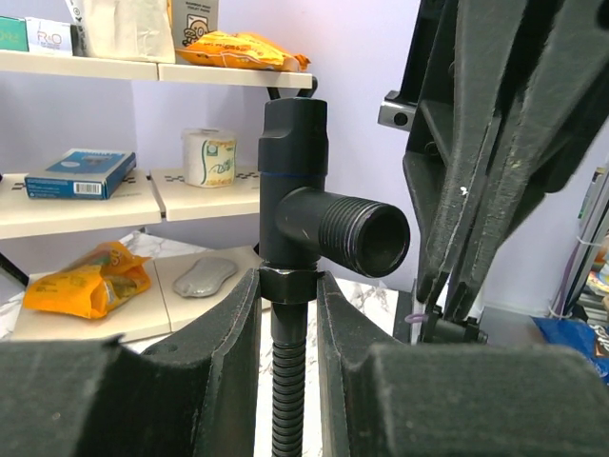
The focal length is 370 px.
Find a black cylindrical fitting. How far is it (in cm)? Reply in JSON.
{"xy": [360, 233], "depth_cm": 10.6}
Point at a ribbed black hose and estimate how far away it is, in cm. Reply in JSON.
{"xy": [288, 356], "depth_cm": 14.6}
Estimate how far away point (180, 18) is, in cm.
56.8
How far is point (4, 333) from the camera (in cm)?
60.3
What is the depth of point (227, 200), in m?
0.623
